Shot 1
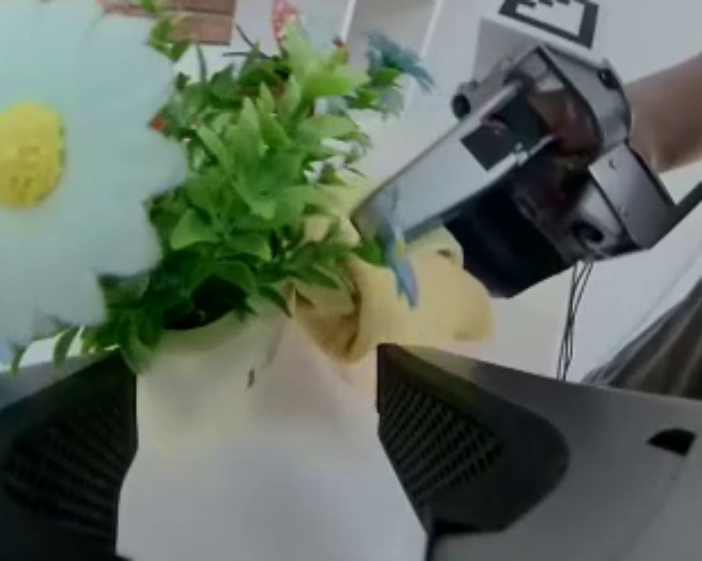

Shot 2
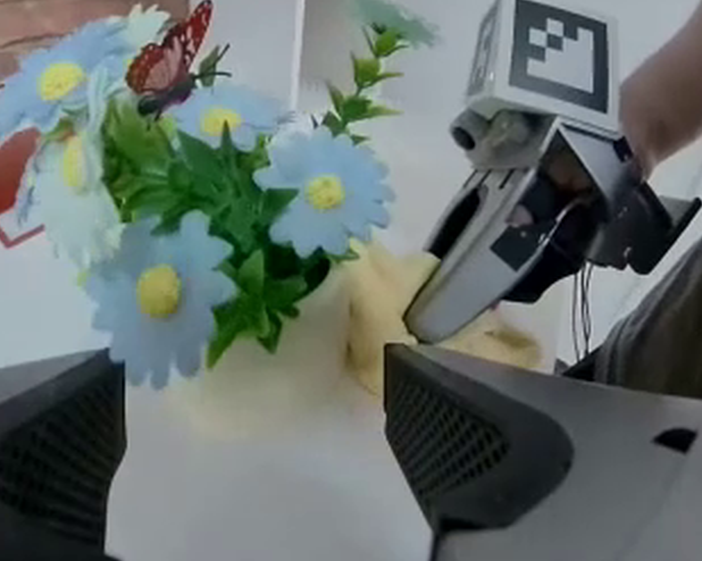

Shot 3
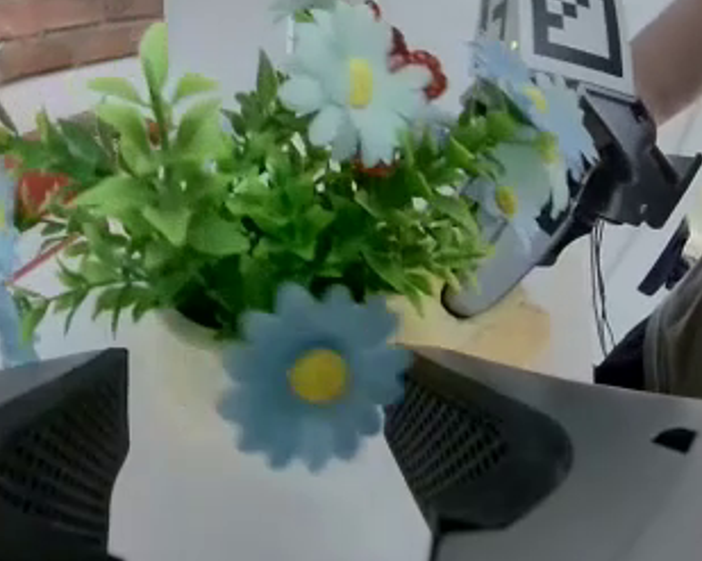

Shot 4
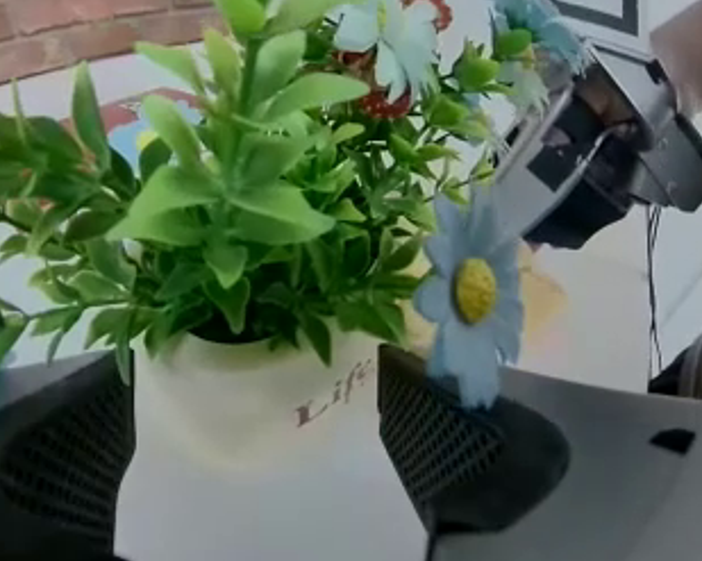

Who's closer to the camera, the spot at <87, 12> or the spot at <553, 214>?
The spot at <553, 214>, by the look of it.
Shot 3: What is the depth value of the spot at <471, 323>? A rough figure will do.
20 cm, roughly.
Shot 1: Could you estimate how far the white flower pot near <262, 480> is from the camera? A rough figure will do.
It's 16 cm away.
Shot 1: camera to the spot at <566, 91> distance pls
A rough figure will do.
Its depth is about 14 cm.
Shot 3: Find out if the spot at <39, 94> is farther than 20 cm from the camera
yes
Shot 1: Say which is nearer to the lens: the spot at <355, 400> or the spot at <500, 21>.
The spot at <500, 21> is nearer.
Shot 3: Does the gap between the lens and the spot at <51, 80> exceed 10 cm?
yes
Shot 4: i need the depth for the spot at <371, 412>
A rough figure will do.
I'd say 17 cm.
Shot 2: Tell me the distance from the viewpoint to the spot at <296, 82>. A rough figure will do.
Close to 40 cm.
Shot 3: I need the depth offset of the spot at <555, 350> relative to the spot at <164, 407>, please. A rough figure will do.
I'd say 9 cm.
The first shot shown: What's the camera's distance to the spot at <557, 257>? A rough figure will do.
The spot at <557, 257> sits about 19 cm away.
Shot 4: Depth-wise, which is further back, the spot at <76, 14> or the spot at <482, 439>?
The spot at <76, 14> is the more distant one.
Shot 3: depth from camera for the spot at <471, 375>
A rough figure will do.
That's 8 cm.
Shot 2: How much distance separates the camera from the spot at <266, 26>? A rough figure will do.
Around 36 cm.
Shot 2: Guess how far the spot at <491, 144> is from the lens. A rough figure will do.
The camera is 19 cm from the spot at <491, 144>.
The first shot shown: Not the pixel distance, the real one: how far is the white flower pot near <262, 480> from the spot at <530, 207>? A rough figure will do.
Roughly 19 cm.
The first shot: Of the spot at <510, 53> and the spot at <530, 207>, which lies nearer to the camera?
Should be the spot at <510, 53>.
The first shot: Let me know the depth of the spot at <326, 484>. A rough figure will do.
Maybe 17 cm.
